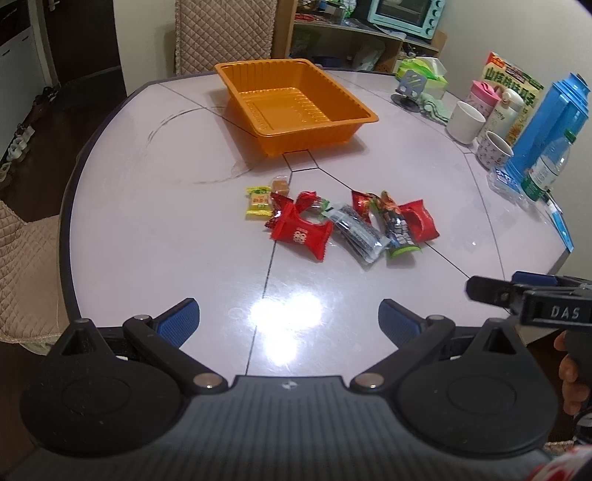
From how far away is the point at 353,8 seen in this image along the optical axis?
1.02 metres

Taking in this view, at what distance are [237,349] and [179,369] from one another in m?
0.22

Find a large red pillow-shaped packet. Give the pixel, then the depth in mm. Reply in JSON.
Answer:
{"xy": [302, 237], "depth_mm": 318}

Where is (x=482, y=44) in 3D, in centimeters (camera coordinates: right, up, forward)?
(96.2, 94.7, 86.8)

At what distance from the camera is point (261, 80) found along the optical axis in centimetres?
52.8

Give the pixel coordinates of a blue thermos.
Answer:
(548, 122)

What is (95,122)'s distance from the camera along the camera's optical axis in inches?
64.69

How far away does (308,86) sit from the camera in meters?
0.54

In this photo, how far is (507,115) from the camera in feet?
1.59

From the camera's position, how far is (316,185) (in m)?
0.40

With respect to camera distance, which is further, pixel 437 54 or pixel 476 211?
pixel 437 54

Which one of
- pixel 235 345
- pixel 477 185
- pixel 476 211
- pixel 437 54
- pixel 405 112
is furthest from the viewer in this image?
pixel 437 54

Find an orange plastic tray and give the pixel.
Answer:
[344, 117]

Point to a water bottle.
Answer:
(548, 167)

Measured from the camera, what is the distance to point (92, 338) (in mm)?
68

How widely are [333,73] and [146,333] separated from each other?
0.78m

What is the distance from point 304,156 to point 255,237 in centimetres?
17.7

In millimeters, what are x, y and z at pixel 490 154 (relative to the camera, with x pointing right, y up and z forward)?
(464, 184, 497)

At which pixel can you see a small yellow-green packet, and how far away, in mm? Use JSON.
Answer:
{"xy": [258, 202], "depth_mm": 352}

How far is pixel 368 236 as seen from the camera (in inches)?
13.10

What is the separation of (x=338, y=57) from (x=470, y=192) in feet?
4.34

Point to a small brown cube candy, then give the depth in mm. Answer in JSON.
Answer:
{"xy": [280, 186], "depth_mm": 371}

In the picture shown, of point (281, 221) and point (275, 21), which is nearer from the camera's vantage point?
point (281, 221)
